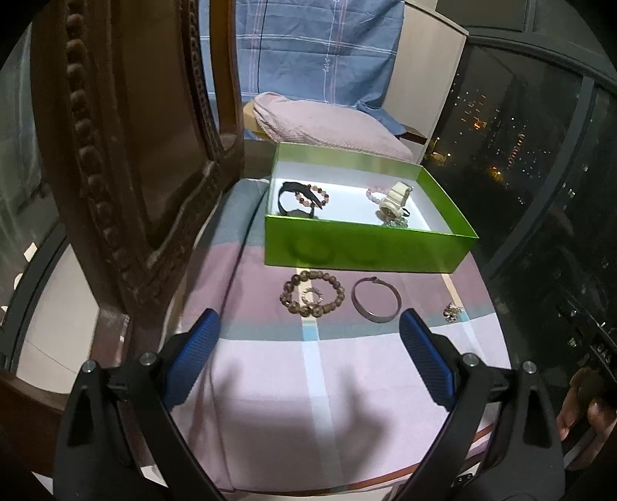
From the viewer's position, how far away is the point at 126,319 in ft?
0.321

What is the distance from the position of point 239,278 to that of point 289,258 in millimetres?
60

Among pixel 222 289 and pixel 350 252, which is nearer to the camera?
pixel 222 289

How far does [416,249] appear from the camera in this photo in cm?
26.1

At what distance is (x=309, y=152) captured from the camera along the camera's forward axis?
0.376m

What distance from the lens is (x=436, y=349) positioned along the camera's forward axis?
0.246 feet

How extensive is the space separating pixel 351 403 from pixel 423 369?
12.7 centimetres

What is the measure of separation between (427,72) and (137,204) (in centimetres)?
127.1

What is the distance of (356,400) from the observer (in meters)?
0.173

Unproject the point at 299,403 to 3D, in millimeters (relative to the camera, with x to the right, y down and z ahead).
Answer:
(-7, 133, 167)

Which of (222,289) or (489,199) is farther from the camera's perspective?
(489,199)

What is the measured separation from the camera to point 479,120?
756mm

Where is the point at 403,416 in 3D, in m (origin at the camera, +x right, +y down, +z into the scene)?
(0.088, 0.159, 0.163)

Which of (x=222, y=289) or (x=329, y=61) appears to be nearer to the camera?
(x=222, y=289)

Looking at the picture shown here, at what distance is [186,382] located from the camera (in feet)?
0.232

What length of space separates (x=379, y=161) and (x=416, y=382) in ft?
1.145

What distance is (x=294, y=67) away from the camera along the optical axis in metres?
0.780

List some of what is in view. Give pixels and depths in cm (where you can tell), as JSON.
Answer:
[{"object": "striped cloth", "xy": [308, 392], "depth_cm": 17.4}, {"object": "carved wooden chair", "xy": [127, 153], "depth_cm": 9.7}, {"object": "dark window", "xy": [540, 153]}, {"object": "pink pillow", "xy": [328, 127], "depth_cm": 43.6}]
